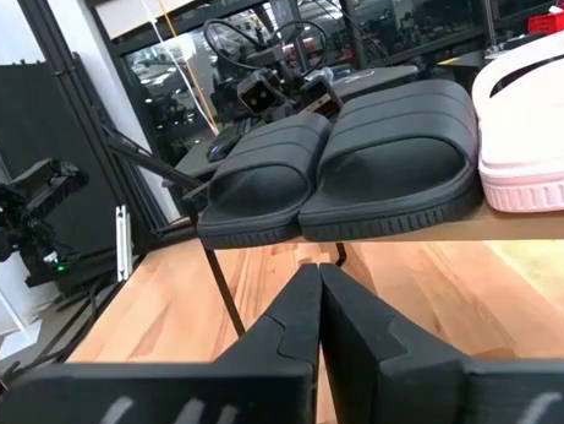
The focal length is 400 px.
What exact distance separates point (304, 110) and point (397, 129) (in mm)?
367

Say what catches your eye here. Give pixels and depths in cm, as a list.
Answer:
- black slides (374, 151): 22.9 cm

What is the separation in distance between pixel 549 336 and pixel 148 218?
2.337ft

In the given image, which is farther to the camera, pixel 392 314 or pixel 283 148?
pixel 283 148

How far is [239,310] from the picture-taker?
0.498 metres

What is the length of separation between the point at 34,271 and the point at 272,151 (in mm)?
806

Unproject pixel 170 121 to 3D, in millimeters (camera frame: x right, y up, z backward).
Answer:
(-990, 801, -3533)

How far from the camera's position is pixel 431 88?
0.249 metres

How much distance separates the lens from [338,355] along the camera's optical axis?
82 mm

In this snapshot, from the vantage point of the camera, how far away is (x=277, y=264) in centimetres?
59.1

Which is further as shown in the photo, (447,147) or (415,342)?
(447,147)

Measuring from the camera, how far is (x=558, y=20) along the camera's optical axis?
2.197 m

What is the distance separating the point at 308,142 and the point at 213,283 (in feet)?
1.213

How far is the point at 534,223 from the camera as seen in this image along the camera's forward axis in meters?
0.182

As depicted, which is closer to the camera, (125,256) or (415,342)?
(415,342)

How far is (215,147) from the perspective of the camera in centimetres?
124.5

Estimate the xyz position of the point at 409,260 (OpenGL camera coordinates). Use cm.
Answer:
(15.5, -5.9, -48.3)

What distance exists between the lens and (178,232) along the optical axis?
836mm
